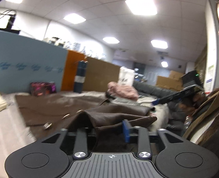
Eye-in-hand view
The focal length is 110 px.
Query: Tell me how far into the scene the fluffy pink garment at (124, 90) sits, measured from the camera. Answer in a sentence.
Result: From the lens, the fluffy pink garment at (124, 90) is about 747 mm away.
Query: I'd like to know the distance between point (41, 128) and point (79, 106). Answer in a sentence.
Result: The direct distance between point (41, 128) and point (79, 106) works out to 199 mm.
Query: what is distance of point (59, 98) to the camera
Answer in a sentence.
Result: Relative to the camera, point (59, 98) sits at a depth of 424 mm.
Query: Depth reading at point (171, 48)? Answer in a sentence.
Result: The depth of point (171, 48) is 3537 mm.
